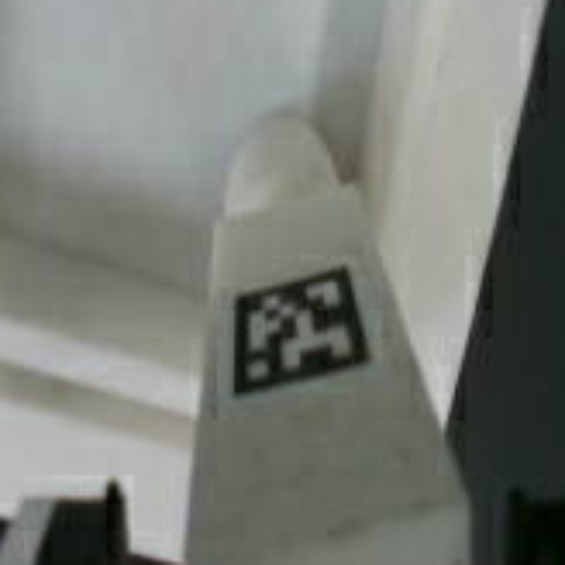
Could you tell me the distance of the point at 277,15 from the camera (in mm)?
140

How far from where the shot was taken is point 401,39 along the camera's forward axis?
0.129m

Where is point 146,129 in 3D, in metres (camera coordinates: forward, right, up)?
(0.144, -0.036, 0.023)

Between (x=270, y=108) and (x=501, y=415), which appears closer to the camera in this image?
(x=270, y=108)

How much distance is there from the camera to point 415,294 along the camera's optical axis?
0.439 ft

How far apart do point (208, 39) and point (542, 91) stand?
0.093m

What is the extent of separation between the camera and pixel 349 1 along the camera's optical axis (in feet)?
0.461

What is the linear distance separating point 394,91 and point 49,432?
9.6 cm

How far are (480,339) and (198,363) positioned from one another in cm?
8.9

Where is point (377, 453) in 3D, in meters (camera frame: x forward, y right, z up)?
(0.066, 0.011, -0.011)

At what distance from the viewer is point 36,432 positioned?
0.440ft

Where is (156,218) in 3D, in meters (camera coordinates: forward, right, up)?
(0.150, -0.035, 0.010)

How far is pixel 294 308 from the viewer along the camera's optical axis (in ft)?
0.294

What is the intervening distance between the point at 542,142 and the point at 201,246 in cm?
9.9

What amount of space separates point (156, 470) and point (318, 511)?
0.085m

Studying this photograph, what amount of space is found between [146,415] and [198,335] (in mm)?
18

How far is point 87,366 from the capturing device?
0.430ft

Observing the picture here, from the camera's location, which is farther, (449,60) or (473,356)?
(473,356)

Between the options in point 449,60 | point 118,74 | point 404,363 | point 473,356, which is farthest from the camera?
point 473,356

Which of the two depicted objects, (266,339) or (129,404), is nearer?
(266,339)

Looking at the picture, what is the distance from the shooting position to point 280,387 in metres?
0.077

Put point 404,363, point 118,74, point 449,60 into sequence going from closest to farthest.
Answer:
point 404,363
point 449,60
point 118,74

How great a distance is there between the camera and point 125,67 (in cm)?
14.0
